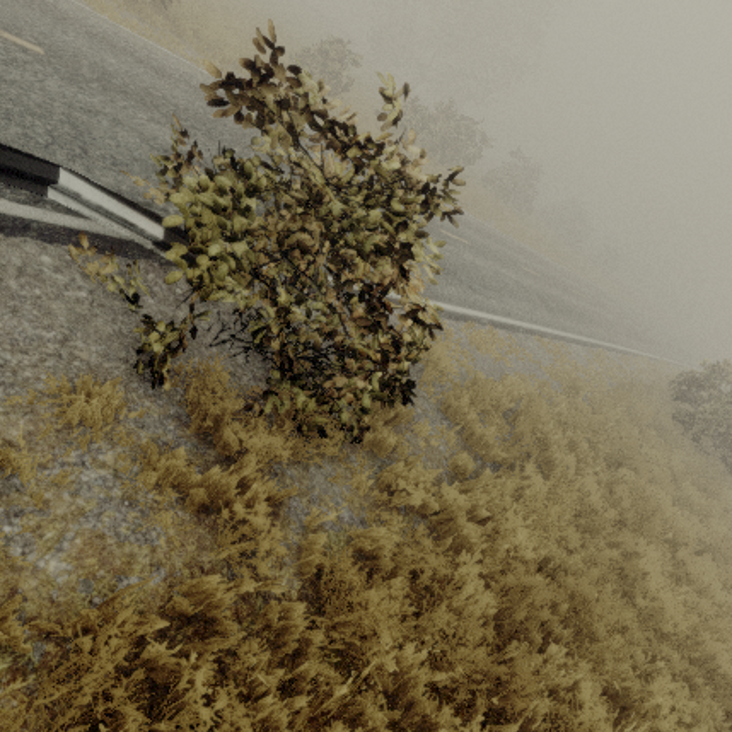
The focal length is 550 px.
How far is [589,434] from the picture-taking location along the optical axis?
370 inches

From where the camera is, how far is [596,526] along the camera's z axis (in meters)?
7.56

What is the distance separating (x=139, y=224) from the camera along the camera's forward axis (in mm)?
5288

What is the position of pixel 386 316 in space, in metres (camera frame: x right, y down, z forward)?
(0.16, -0.34, 3.73)

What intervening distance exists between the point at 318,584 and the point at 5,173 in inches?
156

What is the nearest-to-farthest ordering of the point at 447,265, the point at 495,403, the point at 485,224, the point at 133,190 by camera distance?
the point at 133,190 → the point at 495,403 → the point at 447,265 → the point at 485,224

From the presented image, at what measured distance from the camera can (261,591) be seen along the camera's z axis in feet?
13.0

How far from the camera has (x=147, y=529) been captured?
369cm

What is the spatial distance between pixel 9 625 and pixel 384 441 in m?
3.53

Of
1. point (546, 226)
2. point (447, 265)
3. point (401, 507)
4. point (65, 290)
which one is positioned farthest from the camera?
point (546, 226)

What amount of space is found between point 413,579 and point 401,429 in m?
1.91

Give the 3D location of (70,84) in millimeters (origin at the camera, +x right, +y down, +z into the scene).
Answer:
(-3684, -3562, 7204)

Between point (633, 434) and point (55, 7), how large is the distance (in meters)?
12.9

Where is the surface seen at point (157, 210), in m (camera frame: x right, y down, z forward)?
(-2.32, -1.76, 6.38)

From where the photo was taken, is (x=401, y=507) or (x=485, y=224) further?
(x=485, y=224)

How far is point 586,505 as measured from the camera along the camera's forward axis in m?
7.72

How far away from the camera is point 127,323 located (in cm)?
500

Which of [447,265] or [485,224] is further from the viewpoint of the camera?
[485,224]

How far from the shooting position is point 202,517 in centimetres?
400

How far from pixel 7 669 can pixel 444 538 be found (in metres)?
3.77

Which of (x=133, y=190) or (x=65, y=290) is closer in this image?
(x=65, y=290)
